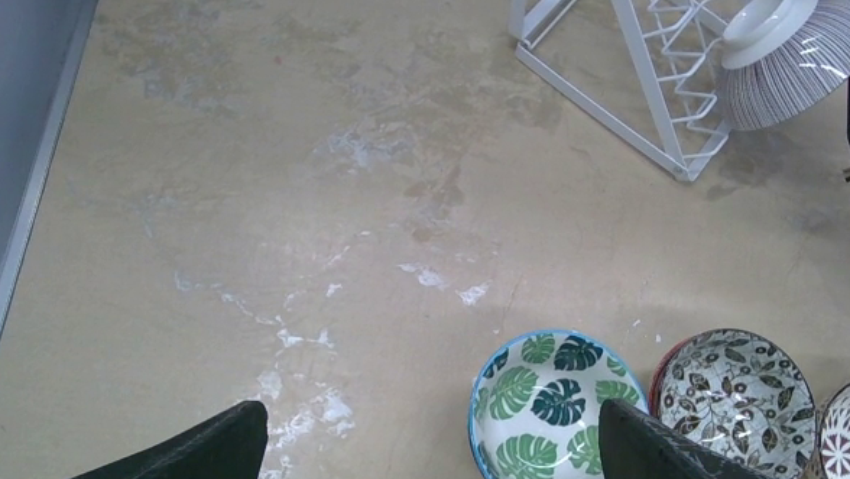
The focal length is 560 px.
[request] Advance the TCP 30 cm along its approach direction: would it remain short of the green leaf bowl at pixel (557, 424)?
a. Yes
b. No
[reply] b. No
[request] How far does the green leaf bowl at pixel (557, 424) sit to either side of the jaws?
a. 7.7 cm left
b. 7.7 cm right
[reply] b. 7.7 cm right
